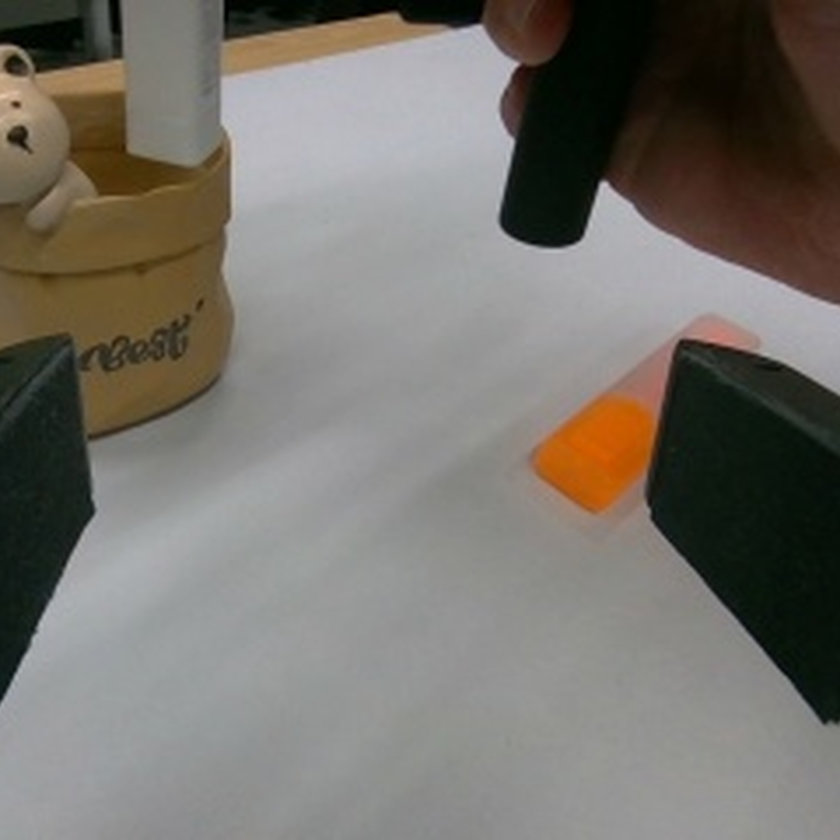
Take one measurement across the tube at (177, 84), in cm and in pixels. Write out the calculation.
Real size ≈ 2.2 cm
Opposite edges: (127, 84), (218, 84)
Size in the image = 218 - 127 = 91 px
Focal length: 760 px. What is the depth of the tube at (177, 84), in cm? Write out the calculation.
Depth = focal length · real size / size in the image = 760 · 2.2 / 91 = 18.4 cm
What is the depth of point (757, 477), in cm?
8.6
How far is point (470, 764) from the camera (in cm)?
16.9
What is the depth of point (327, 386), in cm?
25.8
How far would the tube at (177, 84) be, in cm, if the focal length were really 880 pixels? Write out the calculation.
Depth = focal length · real size / size in the image = 880 · 2.2 / 91 = 21.3 cm
